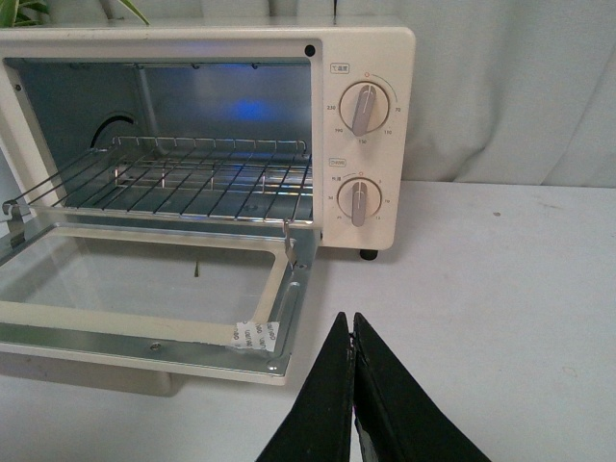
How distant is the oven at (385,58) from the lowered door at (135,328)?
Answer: 0.244 m
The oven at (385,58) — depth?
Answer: 0.256 m
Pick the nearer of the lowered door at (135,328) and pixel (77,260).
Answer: the lowered door at (135,328)
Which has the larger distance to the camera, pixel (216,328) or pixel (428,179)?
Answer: pixel (428,179)
